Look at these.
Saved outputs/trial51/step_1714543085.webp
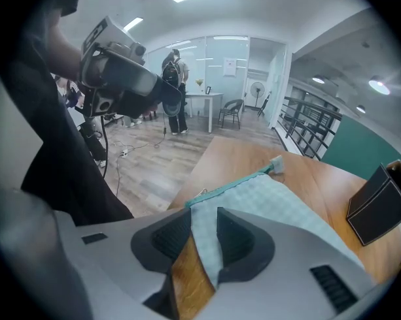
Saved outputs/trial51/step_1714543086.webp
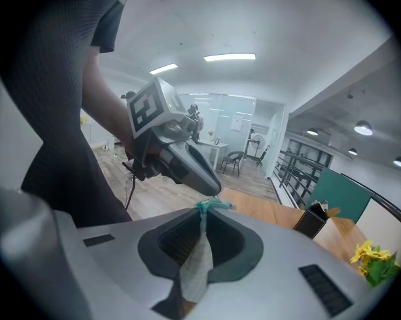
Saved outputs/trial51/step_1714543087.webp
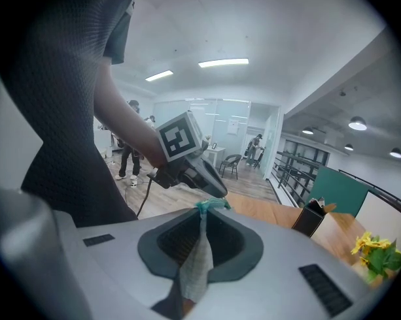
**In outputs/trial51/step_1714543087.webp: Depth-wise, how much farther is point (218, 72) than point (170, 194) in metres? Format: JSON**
{"value_m": 0.89}

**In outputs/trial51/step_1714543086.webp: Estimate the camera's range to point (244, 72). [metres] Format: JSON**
{"value_m": 2.28}

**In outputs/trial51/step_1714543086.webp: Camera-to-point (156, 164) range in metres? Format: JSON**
{"value_m": 0.16}

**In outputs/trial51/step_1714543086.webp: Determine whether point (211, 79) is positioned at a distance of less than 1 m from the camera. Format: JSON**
{"value": false}

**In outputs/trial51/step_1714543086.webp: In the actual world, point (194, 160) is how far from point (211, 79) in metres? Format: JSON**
{"value_m": 3.84}

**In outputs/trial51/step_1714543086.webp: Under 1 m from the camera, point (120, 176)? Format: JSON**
{"value": false}

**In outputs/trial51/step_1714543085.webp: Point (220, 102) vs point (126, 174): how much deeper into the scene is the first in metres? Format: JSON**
{"value_m": 1.18}

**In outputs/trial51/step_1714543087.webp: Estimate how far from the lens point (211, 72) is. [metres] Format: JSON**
{"value_m": 2.60}

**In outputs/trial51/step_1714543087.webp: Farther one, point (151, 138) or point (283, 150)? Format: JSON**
{"value": "point (283, 150)"}

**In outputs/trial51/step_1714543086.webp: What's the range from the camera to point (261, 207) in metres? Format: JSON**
{"value_m": 0.39}

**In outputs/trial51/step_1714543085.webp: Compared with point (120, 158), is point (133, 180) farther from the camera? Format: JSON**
{"value": false}

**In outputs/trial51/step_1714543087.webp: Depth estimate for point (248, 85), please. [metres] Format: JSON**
{"value_m": 2.45}

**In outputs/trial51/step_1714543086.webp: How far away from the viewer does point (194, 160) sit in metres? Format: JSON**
{"value_m": 0.15}

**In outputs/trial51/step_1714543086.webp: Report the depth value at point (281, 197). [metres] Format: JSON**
{"value_m": 1.62}

